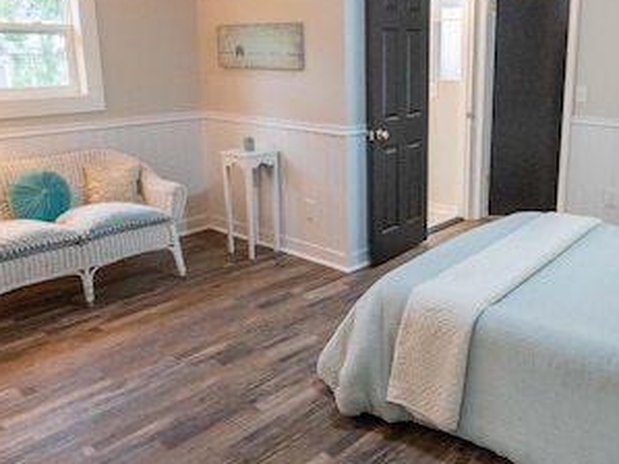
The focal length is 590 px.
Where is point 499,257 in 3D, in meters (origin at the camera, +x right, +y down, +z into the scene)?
(0.81, 0.11, 2.45)

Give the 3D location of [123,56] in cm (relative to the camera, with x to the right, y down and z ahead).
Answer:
(-132, -128, 442)

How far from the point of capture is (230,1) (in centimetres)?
440

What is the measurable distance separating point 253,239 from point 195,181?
1.01 metres

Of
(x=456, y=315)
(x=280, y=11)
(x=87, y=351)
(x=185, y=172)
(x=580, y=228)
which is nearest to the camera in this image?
(x=456, y=315)

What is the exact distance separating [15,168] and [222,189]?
62.7 inches

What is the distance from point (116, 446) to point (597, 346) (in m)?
1.80

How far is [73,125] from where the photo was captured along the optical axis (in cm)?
428

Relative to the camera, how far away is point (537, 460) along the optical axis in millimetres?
2019

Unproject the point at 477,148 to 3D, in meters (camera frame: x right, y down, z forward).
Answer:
(1.43, -0.72, 4.86)

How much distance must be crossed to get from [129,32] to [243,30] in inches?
32.1

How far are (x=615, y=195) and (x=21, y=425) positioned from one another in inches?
148

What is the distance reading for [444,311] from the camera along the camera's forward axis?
214cm

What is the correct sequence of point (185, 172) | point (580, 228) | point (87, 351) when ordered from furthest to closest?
point (185, 172)
point (87, 351)
point (580, 228)

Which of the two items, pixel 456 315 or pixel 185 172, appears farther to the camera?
pixel 185 172

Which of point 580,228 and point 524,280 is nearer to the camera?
point 524,280

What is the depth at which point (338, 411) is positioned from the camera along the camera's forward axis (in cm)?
254

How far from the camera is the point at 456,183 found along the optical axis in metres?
5.13

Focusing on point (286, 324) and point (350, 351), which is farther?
point (286, 324)

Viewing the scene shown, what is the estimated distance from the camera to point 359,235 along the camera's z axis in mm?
4105

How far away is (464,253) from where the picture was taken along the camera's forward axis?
2590 millimetres

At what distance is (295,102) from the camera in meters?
4.15

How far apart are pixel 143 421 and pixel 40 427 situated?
0.40 metres
